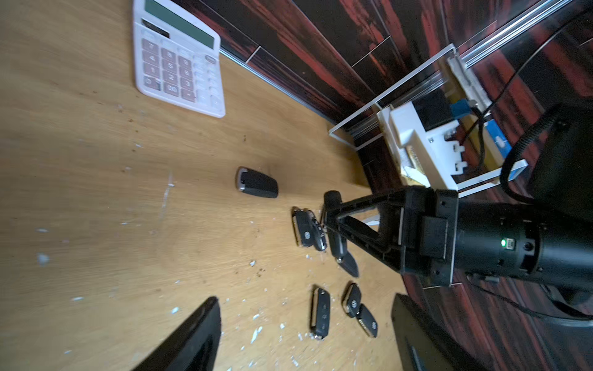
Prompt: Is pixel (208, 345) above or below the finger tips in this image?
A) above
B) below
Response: B

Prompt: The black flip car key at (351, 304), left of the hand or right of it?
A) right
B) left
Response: A

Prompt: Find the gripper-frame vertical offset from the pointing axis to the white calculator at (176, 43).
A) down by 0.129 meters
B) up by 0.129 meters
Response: B

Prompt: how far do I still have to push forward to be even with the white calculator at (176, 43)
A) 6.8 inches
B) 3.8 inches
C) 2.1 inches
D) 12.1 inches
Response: D

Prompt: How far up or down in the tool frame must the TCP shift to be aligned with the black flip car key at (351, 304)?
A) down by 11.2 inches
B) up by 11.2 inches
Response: A

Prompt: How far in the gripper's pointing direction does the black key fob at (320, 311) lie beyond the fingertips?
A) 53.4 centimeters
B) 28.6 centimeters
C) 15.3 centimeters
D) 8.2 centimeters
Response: C

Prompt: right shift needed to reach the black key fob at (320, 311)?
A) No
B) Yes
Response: B

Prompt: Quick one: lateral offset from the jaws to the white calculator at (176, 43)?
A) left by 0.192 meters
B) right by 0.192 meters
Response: A

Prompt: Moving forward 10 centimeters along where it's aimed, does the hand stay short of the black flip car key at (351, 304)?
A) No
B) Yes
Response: B

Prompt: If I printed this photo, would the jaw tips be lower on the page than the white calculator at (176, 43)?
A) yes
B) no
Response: A

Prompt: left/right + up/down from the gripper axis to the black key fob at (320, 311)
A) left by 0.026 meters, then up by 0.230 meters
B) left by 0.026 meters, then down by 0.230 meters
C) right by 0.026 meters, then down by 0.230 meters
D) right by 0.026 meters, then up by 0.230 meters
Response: C

